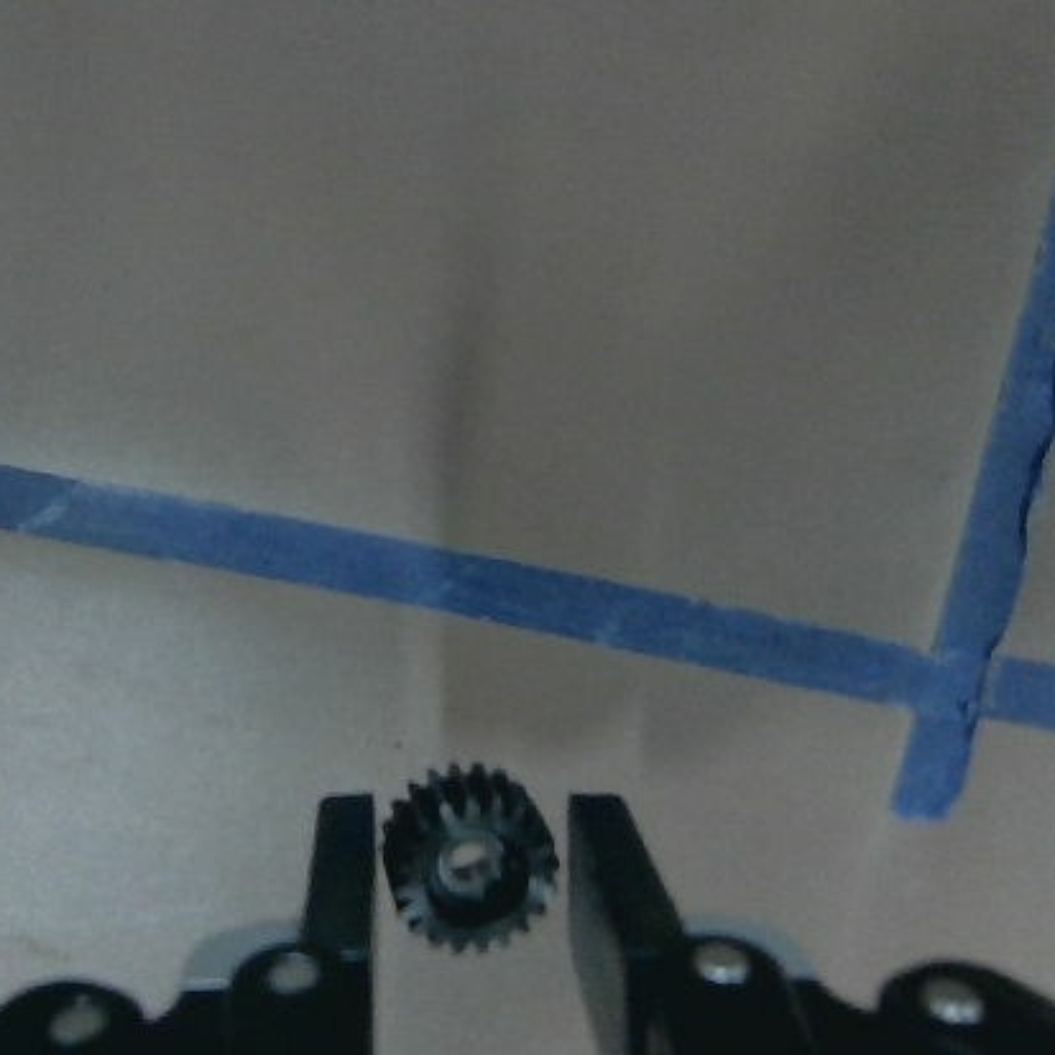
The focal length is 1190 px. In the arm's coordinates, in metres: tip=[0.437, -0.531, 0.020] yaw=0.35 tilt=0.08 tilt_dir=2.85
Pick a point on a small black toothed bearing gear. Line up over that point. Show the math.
Small black toothed bearing gear: pixel (471, 862)
Spot straight below the gripper: (470, 869)
Offset right in the image ≈ 0.000 m
Offset up in the image ≈ 0.003 m
Image right, in the arm's axes = (cos(yaw), sin(yaw)) = (cos(0.35), sin(0.35)) = (0.939, 0.343)
Image up, in the arm's axes = (-sin(yaw), cos(yaw)) = (-0.343, 0.939)
Move = offset right × image right + offset up × image up = 0.000 × (0.939, 0.343) + 0.003 × (-0.343, 0.939) = (-0.001, 0.003) m
New position = tip + move = (0.437, -0.531) + (-0.001, 0.003) = (0.436, -0.528) m
Length of the move = √((-0.001)² + 0.003²) = 0.003 m
Lined up before moving (within 0.02 m)? 0.003 < 0.02, so yes
